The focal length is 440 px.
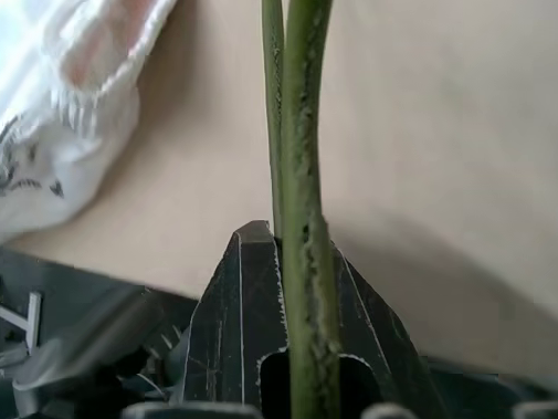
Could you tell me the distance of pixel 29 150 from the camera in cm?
14.6

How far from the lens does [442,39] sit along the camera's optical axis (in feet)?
0.325

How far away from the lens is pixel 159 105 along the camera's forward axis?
0.148 metres

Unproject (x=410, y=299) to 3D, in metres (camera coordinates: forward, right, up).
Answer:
(0.100, 0.029, -0.020)

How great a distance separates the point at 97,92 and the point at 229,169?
48 millimetres

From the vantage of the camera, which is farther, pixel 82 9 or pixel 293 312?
pixel 82 9

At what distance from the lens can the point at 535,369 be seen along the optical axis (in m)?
0.086

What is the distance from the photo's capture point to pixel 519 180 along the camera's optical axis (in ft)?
0.293

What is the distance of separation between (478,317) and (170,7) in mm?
128

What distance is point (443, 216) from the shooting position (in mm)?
97

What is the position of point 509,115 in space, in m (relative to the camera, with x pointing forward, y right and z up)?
(0.091, 0.046, 0.019)

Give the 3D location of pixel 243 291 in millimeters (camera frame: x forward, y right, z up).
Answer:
(66, -5, -12)

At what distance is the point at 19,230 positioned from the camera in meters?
0.180

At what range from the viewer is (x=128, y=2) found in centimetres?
14.7

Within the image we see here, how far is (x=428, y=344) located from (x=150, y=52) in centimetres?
11.9

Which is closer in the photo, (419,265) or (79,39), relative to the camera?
(419,265)

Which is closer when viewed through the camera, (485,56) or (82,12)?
(485,56)

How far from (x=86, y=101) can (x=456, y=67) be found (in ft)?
0.339

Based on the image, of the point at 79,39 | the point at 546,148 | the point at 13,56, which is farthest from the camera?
the point at 13,56

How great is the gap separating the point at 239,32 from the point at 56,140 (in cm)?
7.0

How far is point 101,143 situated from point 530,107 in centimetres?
12.5

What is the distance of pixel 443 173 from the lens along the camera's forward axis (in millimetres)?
97

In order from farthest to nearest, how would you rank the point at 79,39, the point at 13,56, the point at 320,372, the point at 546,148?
1. the point at 13,56
2. the point at 79,39
3. the point at 546,148
4. the point at 320,372
